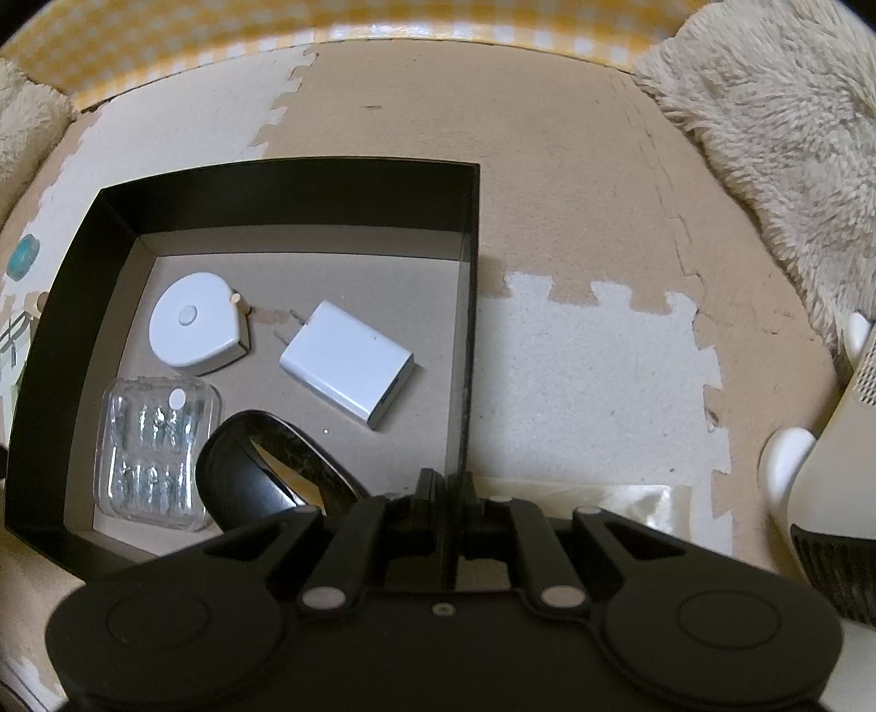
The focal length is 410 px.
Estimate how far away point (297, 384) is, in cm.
17.8
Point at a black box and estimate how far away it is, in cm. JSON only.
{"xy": [285, 192], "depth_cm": 15.7}
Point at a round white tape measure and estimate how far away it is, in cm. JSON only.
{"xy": [195, 323], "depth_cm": 16.7}
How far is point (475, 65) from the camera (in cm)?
27.1
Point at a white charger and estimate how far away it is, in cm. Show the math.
Position in the image: (348, 365)
Edges: (324, 399), (370, 327)
Span in pixels = sqrt((370 - 324)**2 + (399 - 327)**2) = 85 px
Physical span ~ 3.4 cm
Depth = focal length * physical span / span in pixels = 410 * 3.4 / 85 = 16.4 cm
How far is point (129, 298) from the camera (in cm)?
17.8
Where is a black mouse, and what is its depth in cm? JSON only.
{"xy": [263, 471], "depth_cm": 13.7}
